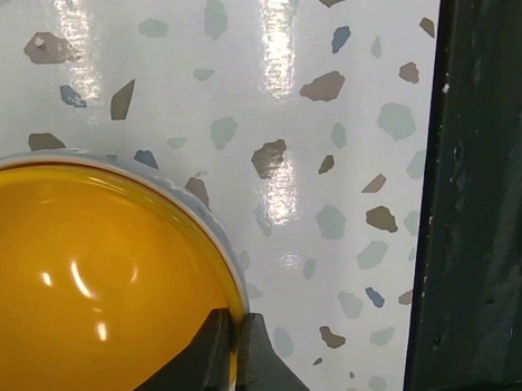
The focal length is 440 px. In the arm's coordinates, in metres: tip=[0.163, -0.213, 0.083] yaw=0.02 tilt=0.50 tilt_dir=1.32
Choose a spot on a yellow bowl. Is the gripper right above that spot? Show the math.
Yellow bowl: at (55, 282)
Going straight down, the gripper lands at: (221, 247)
Gap right in the image: about -0.064 m
Gap up in the image: about 0.007 m (measured in the arm's xy plane; from this camera angle, the point appears below the landing spot)
Image right, in the arm's axes = (cos(yaw), sin(yaw)) = (cos(0.02), sin(0.02)) = (1.000, 0.020)
Image up, in the arm's axes = (-sin(yaw), cos(yaw)) = (-0.020, 1.000)
Move = gap right * image right + gap up * image up = -0.064 * (1.000, 0.020) + 0.007 * (-0.020, 1.000) = (-0.064, 0.006) m
New position = tip + move = (0.163, -0.213) + (-0.064, 0.006) = (0.099, -0.207) m
Length of the move = sqrt((-0.064)^2 + 0.006^2) = 0.064 m
Lined up (within 0.02 m)? 0.064 >= 0.02, so no
